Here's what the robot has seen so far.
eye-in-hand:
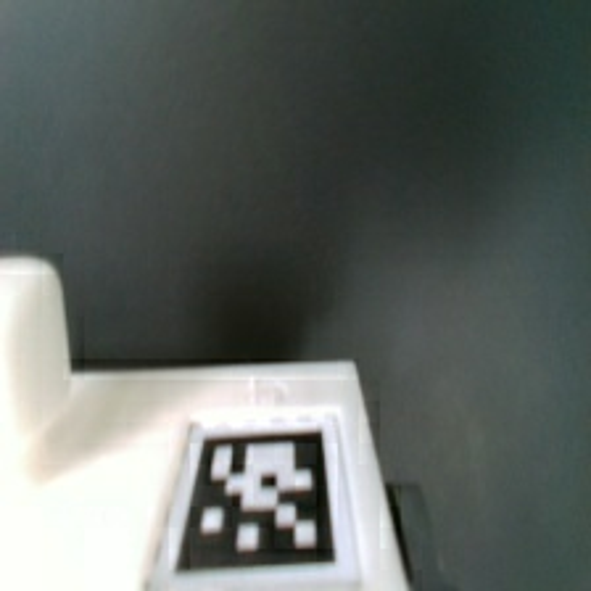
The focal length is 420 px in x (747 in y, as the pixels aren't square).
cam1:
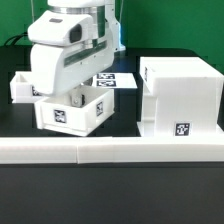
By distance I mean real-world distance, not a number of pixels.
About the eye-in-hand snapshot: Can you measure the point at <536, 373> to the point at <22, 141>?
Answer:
0.132 m
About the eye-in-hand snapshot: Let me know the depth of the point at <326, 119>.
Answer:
0.098 m
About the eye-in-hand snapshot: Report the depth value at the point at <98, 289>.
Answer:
0.104 m
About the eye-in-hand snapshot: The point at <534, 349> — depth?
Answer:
0.110 m
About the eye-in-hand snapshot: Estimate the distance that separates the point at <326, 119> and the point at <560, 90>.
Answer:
0.056 m
